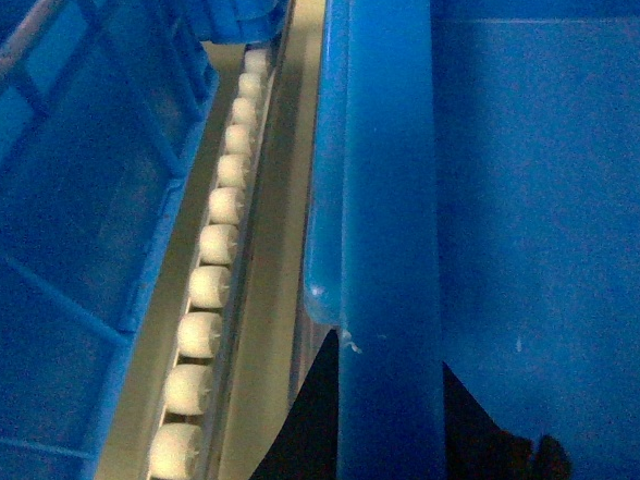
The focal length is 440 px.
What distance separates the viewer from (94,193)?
9.80 inches

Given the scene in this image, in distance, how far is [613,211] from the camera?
23.5cm

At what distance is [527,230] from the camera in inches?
9.22

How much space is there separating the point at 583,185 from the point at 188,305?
0.257m

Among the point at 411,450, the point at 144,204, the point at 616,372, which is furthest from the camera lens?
the point at 144,204

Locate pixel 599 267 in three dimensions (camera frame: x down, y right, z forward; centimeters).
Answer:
(1.4, 14.5, 22.6)

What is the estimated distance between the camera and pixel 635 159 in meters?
0.242

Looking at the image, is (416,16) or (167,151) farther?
(167,151)

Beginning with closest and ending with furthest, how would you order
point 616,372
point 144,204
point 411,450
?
point 411,450 → point 616,372 → point 144,204

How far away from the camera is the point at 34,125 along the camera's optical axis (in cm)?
20.1

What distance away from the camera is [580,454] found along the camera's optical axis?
0.197 metres

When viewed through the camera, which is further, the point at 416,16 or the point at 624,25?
the point at 624,25

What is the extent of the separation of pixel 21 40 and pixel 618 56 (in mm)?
317

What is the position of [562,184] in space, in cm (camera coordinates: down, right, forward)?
(-3.1, 13.4, 24.2)

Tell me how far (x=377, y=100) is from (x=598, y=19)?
0.918 feet

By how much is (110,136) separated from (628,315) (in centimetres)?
29.9

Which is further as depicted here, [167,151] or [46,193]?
[167,151]

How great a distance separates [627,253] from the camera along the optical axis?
0.227m

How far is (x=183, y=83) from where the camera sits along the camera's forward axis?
0.354m

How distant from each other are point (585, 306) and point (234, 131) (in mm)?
300

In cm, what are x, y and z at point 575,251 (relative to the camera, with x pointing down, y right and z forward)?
(0.6, 13.4, 23.0)

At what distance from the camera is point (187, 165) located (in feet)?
1.159

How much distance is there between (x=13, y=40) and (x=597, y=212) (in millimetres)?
292
